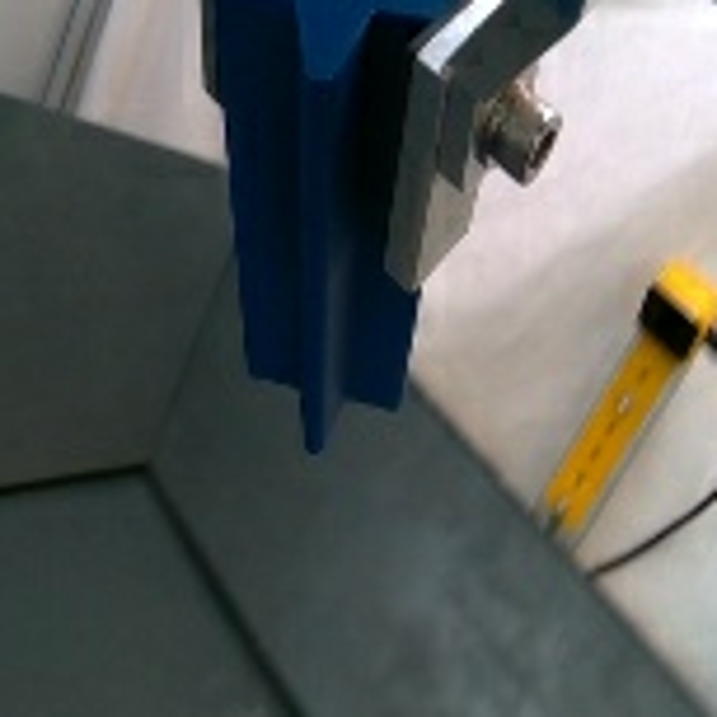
Q1. Give me the range from the camera to the point at <77, 255>.
A1. approximately 20.9 inches

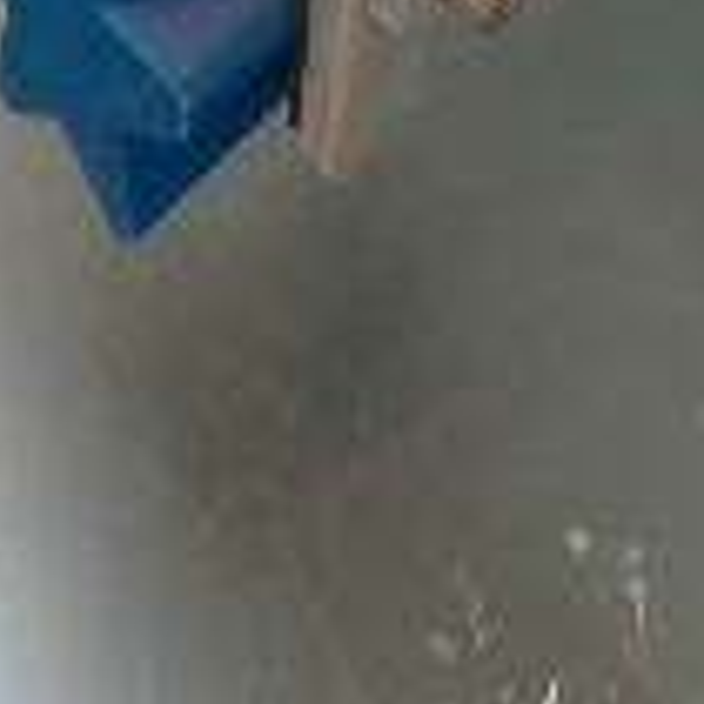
Q2. Give me the range from the camera to the point at <103, 579>.
A2. approximately 6.5 inches

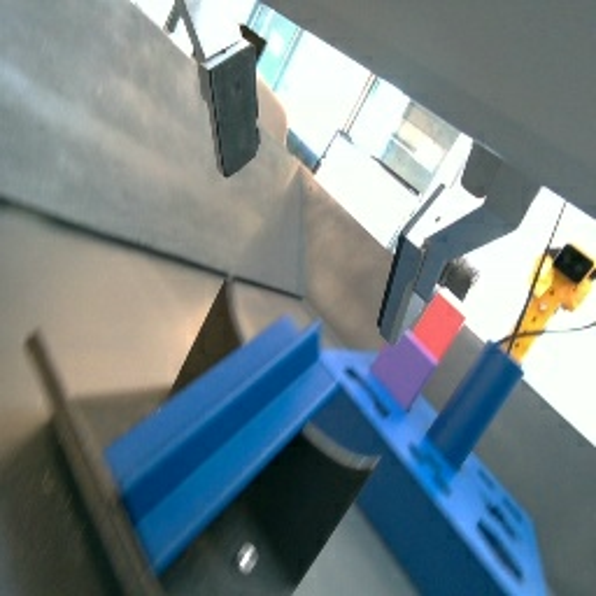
Q3. Give me the range from the camera to the point at <112, 469>.
A3. approximately 5.4 inches

